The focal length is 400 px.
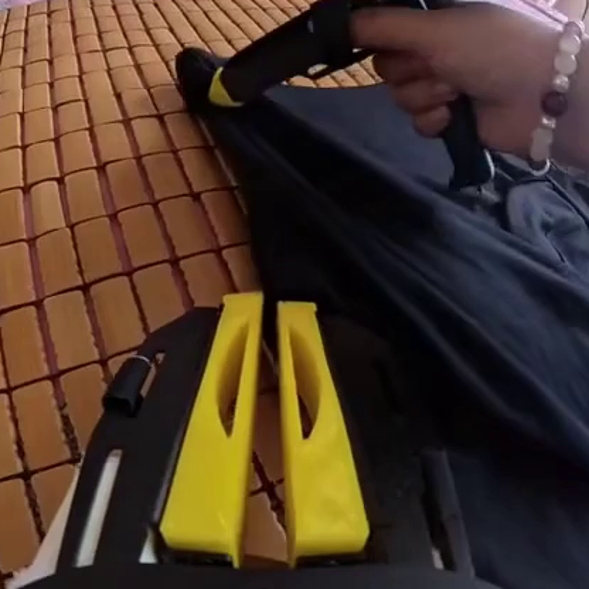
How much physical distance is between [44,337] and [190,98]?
16.8 centimetres

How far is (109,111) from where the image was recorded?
21.5 cm

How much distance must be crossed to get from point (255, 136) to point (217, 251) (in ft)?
0.245

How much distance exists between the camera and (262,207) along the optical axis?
0.641 ft

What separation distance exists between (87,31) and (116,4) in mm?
69

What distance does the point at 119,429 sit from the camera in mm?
74

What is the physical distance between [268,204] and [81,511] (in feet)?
0.532

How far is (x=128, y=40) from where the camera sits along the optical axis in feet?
0.873

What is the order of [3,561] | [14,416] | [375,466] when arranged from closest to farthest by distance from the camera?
[375,466]
[3,561]
[14,416]

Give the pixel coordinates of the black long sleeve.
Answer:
(499,340)

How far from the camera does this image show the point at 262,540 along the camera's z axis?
0.127m

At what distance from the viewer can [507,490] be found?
157 mm

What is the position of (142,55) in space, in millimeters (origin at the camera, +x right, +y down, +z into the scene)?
(-114, -181, 256)

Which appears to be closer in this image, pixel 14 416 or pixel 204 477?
pixel 204 477

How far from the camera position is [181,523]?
0.196 ft

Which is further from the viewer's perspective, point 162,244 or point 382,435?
point 162,244

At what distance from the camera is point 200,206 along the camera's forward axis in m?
0.195

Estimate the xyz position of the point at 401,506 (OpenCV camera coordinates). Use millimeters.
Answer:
(19, 38, 64)
